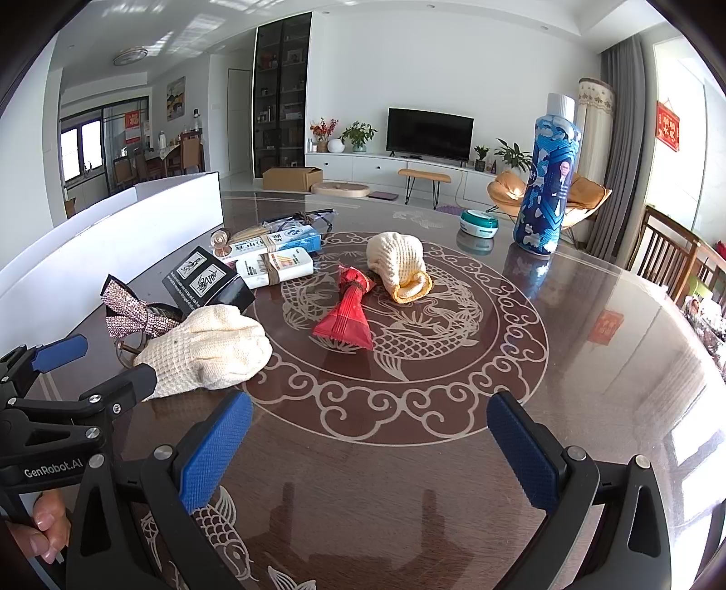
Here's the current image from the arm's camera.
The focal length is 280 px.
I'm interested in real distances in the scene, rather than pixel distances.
Prompt: Can you estimate how far point (380, 85) is from point (387, 396)? Roughly is fine.
Response: I get 3.2 m.

Prompt: I'd like the distance from the camera to point (396, 212). Roughly is fine.
Response: Roughly 0.5 m.

Prompt: What's the length of the vector from point (396, 212) to point (268, 95)? Roughly is fine.
Response: Roughly 3.5 m.

Prompt: Find the distance between point (387, 396) and the camera. Roughly is fine.
Response: It's roughly 0.2 m from the lens.

Prompt: depth of point (177, 144) relative to point (380, 85), how much more
Roughly is fine.
Response: Roughly 0.7 m farther from the camera.

Prompt: How far is point (299, 181) away from point (419, 174)? Roughly is fine.
Response: It's about 1.2 m.

Prompt: Less than 1 m between the lens and point (268, 95)? True or false?
Response: false

